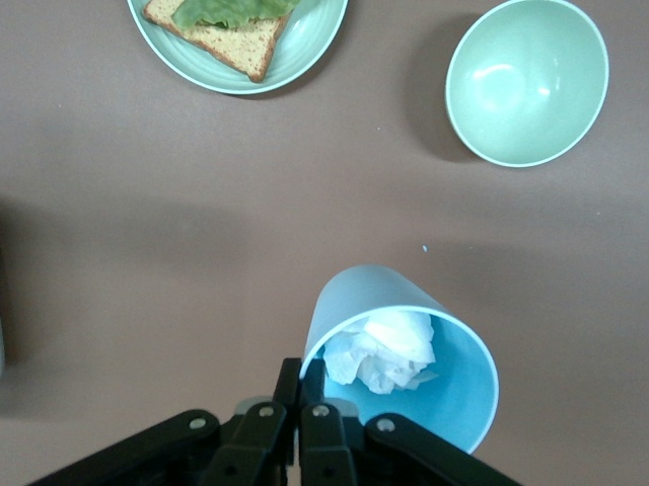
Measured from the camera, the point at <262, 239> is 16.6 inches away.
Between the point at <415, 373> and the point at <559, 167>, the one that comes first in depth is the point at <415, 373>.
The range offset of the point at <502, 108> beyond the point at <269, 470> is 11.1 inches.
